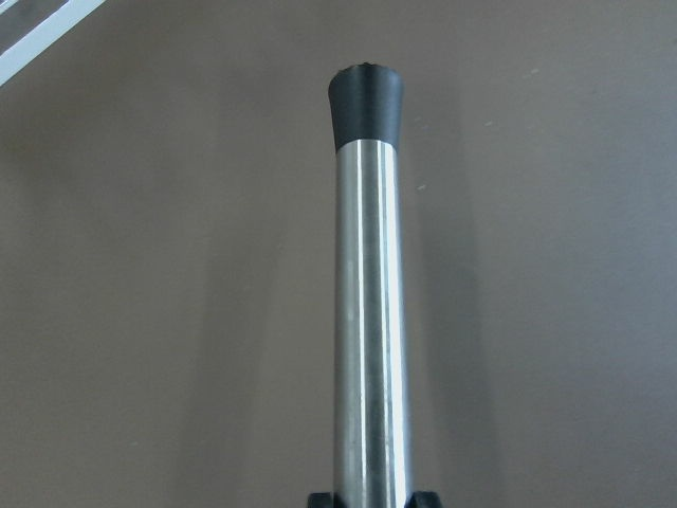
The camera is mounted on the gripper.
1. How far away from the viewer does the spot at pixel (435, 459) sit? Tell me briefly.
Looks like 233 mm.
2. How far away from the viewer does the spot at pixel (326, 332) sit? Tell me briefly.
Looks like 245 mm.
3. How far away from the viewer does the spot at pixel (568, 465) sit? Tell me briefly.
Looks like 238 mm.
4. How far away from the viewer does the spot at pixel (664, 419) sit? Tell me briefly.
Looks like 248 mm.
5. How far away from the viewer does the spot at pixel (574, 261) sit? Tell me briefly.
Looks like 267 mm.
